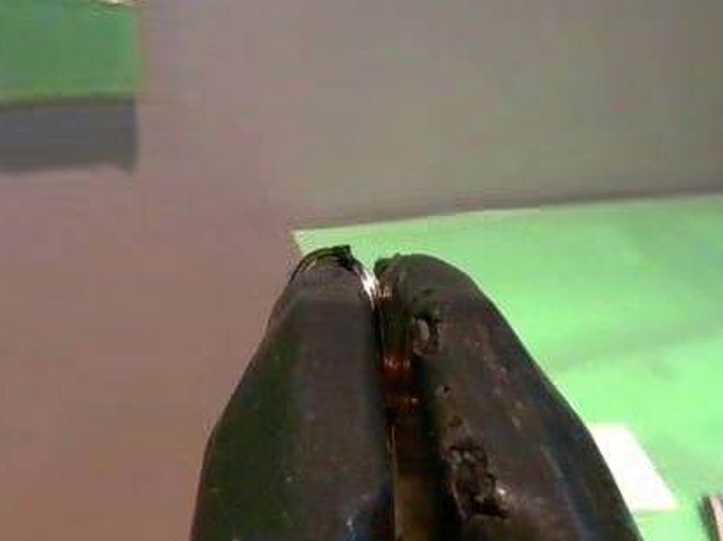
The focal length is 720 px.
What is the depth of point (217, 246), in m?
0.514
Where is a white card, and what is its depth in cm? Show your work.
Pixel: (644, 492)
Edge pixels: (604, 423), (656, 510)
Apparent size = sqrt((656 - 604)**2 + (510 - 423)**2) = 101 px
Physical size ~ 5.1 cm
Depth = focal length * physical size / apparent size = 720 * 5.1 / 101 = 36.4 cm
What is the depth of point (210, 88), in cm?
44.6
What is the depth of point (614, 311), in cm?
48.0
